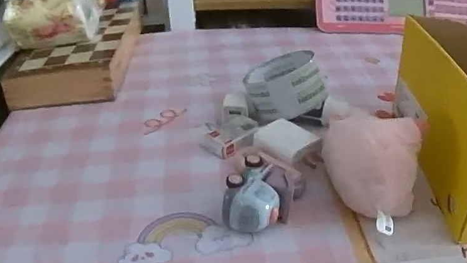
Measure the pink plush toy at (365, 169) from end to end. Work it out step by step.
Physical size ≈ 8.1 cm
Endpoints: (358, 214), (375, 115)
Size in the image = √((375 - 358)² + (214 - 115)²) = 100 px
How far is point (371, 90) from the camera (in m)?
0.556
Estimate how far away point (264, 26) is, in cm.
77.5
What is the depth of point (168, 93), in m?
0.569
